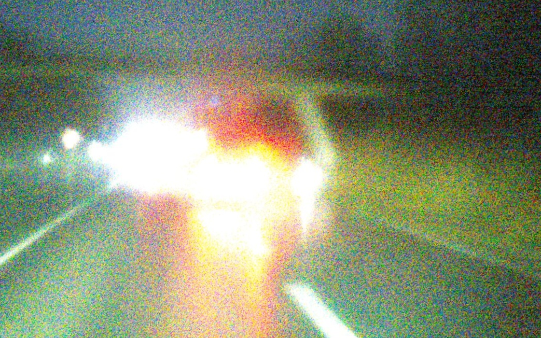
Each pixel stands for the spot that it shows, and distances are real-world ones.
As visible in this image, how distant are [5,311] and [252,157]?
46.8ft

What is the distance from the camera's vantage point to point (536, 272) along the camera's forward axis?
12.0 metres

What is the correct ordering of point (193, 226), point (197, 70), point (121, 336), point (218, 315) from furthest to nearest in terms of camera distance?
point (197, 70)
point (193, 226)
point (218, 315)
point (121, 336)

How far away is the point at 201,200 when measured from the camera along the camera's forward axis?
21.5 metres

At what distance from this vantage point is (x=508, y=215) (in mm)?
21023

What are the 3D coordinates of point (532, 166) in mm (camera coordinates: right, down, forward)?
(7680, -87, 25540)

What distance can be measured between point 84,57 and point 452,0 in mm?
18818

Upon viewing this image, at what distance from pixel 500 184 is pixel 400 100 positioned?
1420 cm

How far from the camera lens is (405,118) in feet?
129

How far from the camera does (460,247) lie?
15167 mm

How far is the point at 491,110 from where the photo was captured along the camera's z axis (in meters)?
32.8

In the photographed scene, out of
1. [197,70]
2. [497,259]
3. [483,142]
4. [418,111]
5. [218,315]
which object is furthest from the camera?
[197,70]

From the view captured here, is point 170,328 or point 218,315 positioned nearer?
point 170,328

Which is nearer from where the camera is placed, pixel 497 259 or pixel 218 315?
pixel 218 315

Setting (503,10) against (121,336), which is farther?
(503,10)

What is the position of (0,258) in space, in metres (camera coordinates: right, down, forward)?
(-3.67, 1.16, 11.15)

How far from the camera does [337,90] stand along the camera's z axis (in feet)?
155

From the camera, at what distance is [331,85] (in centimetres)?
4713

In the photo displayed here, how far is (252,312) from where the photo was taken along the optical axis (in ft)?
25.5

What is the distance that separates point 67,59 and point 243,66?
30.8ft

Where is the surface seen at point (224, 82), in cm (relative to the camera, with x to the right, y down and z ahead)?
(-257, -459, 4648)

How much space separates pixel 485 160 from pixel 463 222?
8.17 m

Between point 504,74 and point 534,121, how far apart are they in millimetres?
4737
